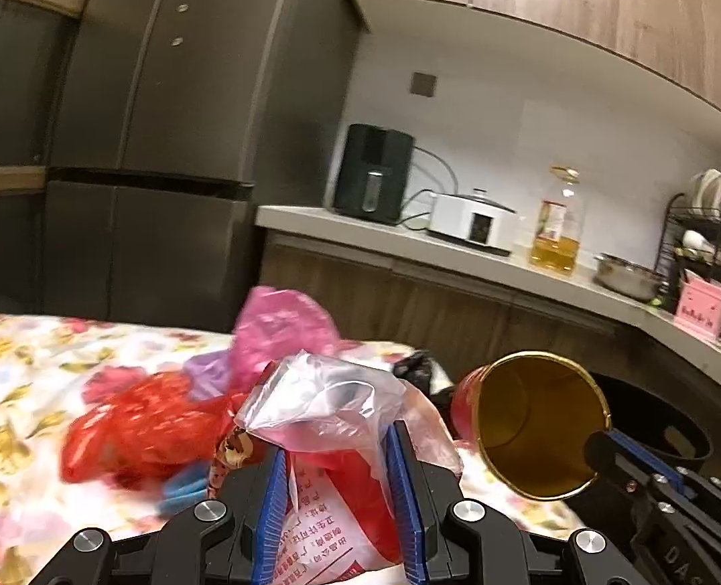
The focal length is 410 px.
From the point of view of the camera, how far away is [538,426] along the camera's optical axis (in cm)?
19.1

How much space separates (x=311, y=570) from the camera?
9.6cm

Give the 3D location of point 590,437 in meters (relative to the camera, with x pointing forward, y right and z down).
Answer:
(0.165, 0.112, 0.066)

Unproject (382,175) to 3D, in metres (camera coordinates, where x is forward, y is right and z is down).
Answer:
(1.188, 0.066, -0.350)

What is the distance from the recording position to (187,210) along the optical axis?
2.830ft

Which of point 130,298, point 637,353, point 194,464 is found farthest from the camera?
point 130,298

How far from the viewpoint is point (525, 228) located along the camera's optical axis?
4.577 feet

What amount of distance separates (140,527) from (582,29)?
4.715 ft

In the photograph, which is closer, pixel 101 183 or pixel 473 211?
pixel 101 183

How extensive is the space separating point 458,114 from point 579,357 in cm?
94.9

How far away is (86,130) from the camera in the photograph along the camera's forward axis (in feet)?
2.886

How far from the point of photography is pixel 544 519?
0.291 meters

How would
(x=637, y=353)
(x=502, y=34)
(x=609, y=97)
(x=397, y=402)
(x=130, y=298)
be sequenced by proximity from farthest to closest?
(x=609, y=97) > (x=502, y=34) > (x=130, y=298) > (x=637, y=353) > (x=397, y=402)

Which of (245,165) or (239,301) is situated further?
(239,301)

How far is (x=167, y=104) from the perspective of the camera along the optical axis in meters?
0.822

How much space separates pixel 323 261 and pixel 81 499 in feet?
2.663

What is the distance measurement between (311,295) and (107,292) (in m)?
0.560

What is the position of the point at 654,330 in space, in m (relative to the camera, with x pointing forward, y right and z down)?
(0.748, 0.667, 0.067)

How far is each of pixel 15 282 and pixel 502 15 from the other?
1716mm

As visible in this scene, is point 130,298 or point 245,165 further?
point 130,298

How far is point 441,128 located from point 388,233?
0.702 meters

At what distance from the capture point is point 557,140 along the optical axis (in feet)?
4.327

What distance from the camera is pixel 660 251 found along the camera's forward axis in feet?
4.247
